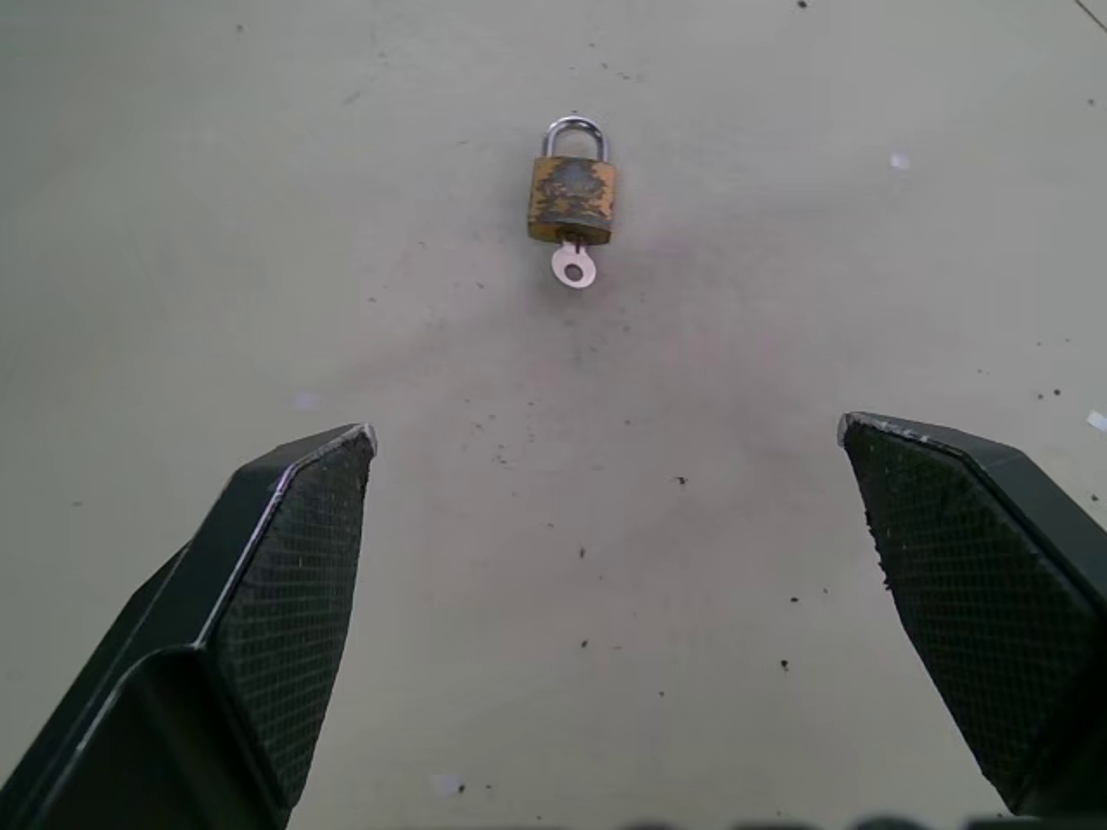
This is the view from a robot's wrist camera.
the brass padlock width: 2.2cm
